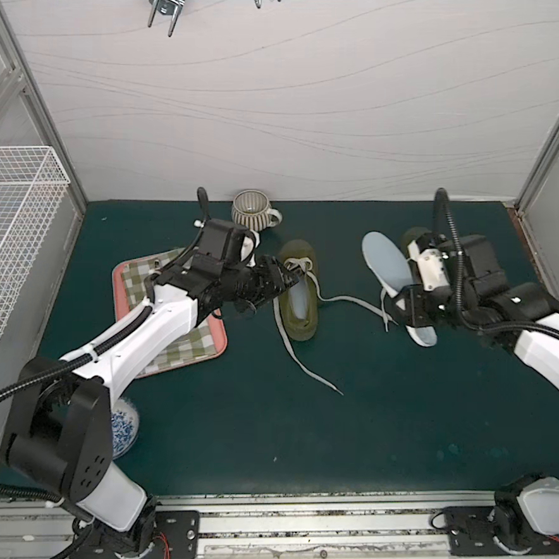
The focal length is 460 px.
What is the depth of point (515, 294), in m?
0.568
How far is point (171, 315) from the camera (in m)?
0.570
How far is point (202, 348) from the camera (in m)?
0.953
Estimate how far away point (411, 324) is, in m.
0.706
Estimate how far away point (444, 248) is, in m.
0.633
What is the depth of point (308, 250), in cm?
109.9
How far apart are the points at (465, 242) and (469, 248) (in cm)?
1.0
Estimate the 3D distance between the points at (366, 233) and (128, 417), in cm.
56.0
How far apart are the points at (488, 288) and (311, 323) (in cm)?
41.8
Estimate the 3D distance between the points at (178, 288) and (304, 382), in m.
0.426
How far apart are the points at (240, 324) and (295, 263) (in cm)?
17.8
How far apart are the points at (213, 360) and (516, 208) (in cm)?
91.0
